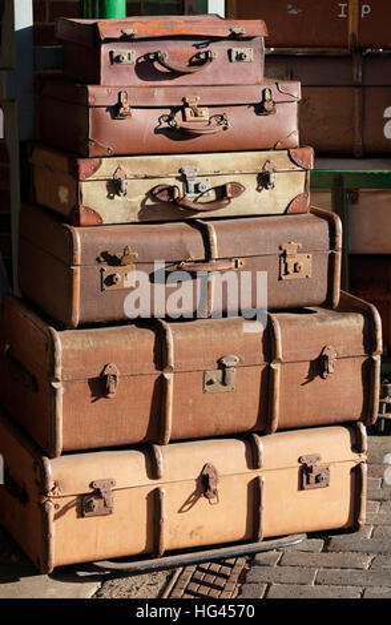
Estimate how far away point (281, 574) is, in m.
5.980
